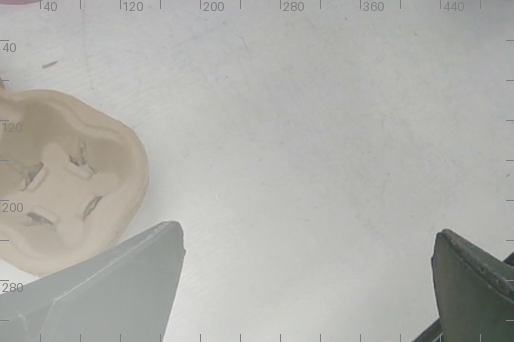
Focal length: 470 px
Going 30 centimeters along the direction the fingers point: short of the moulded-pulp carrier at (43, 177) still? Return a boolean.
False

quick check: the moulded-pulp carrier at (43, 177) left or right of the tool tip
Left.

